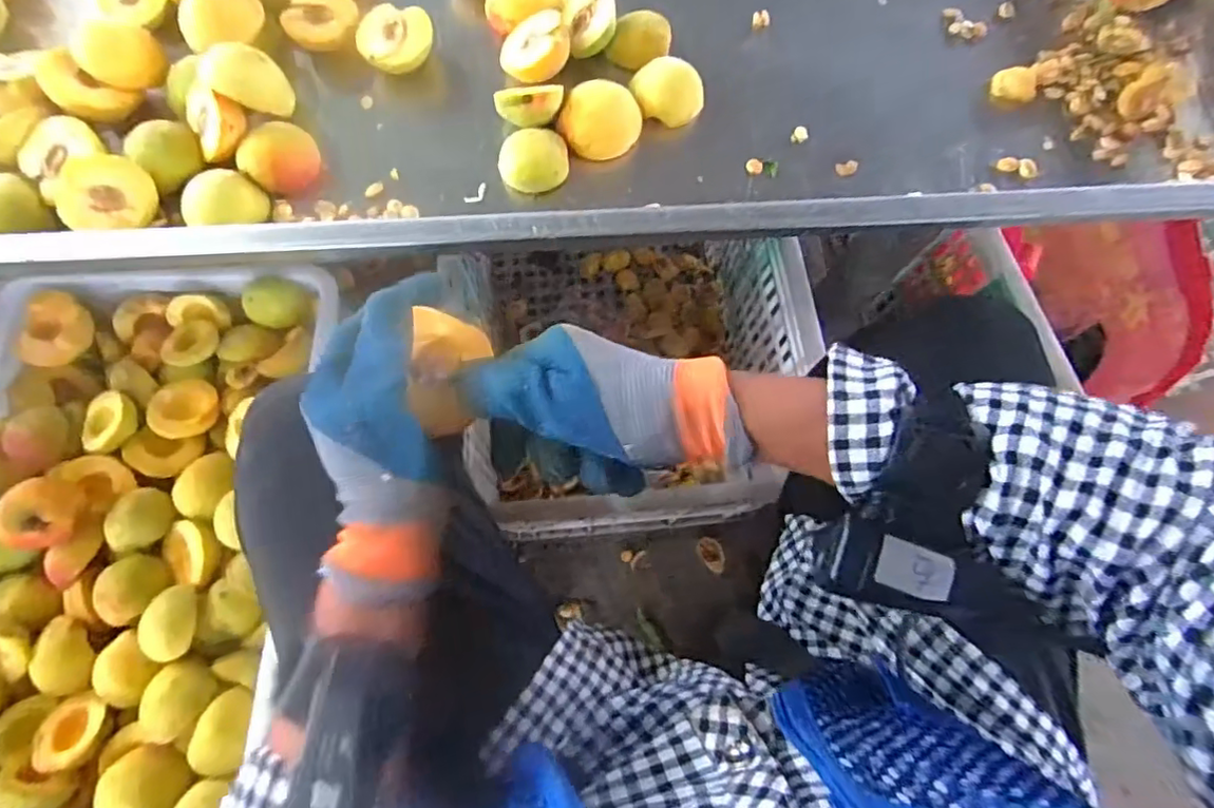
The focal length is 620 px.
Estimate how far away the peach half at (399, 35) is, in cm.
52.8
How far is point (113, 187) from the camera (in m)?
0.450
